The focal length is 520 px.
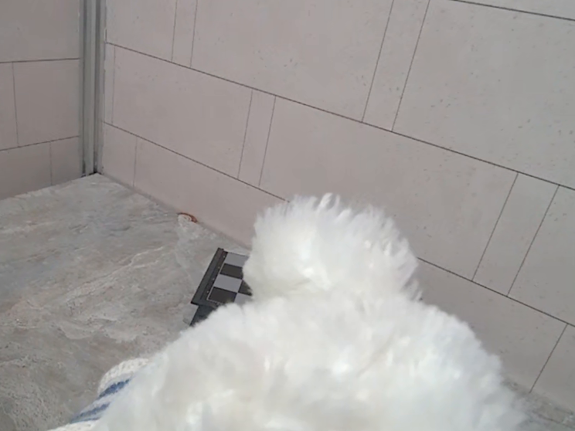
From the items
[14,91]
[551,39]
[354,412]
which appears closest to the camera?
[354,412]

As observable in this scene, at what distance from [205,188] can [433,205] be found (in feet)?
1.111

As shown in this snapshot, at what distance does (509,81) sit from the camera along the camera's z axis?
1.874 ft

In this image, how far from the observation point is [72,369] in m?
0.457

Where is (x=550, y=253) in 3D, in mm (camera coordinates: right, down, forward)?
(262, 42, 585)

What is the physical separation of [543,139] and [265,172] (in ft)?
1.081

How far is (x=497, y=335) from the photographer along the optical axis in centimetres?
62.7

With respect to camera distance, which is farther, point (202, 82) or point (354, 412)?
point (202, 82)

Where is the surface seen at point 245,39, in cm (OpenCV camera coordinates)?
(-6.3, -21.4, 71.4)

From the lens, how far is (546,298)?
0.595 m

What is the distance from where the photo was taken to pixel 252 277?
13.9cm

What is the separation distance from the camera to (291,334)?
111mm

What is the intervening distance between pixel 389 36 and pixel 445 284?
27.1cm

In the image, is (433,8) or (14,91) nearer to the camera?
(433,8)

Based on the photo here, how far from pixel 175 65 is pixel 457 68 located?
0.395 meters

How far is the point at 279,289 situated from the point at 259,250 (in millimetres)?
16

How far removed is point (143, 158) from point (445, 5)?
49.4cm

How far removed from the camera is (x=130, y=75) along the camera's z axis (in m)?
0.832

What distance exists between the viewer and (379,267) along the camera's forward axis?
0.450 feet

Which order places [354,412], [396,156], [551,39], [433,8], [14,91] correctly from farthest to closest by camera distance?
[14,91] > [396,156] > [433,8] > [551,39] > [354,412]

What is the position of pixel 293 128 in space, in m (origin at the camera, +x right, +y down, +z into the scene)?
(0.000, -0.101, 0.705)

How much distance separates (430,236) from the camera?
0.644 m

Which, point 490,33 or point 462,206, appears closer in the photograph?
point 490,33
